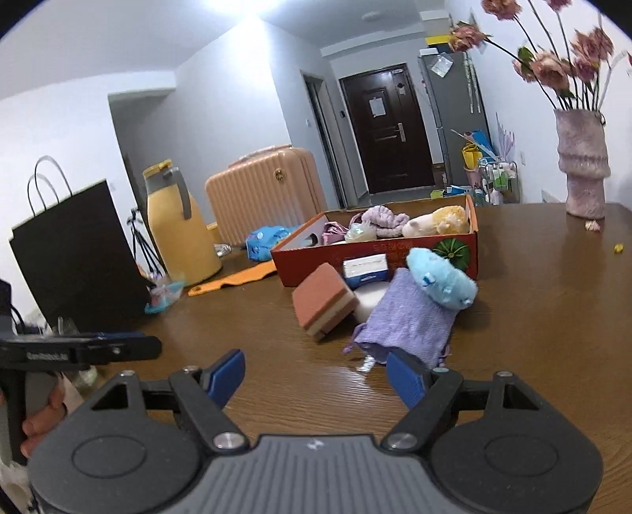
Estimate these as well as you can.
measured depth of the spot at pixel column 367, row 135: 172.5 inches.
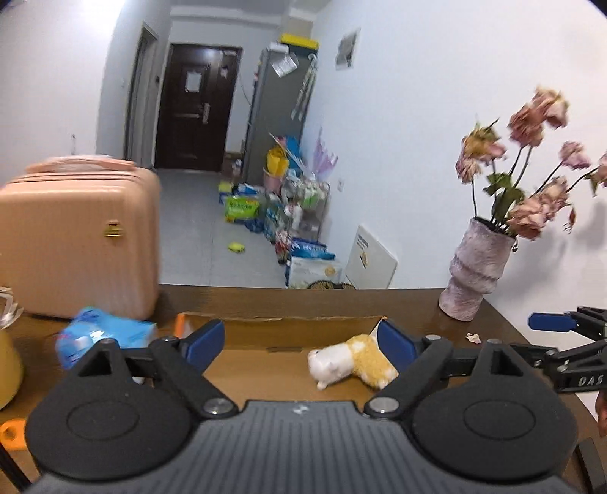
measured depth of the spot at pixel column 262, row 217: 105.9 inches.
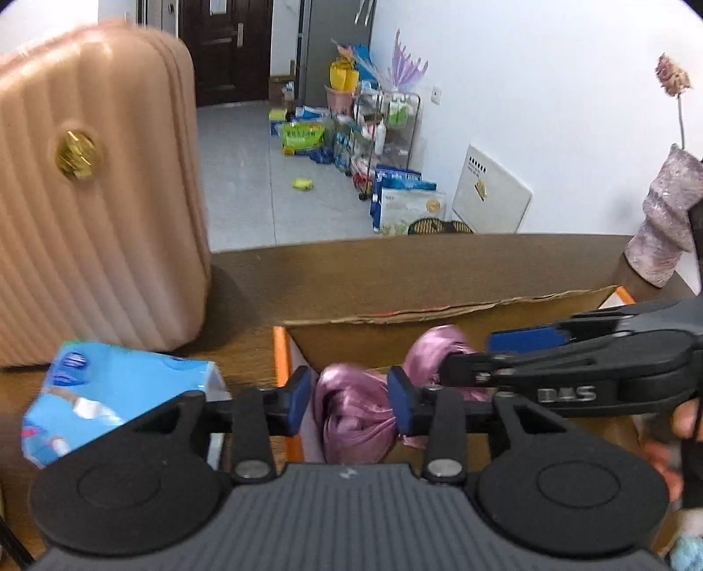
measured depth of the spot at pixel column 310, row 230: 66.5 inches.
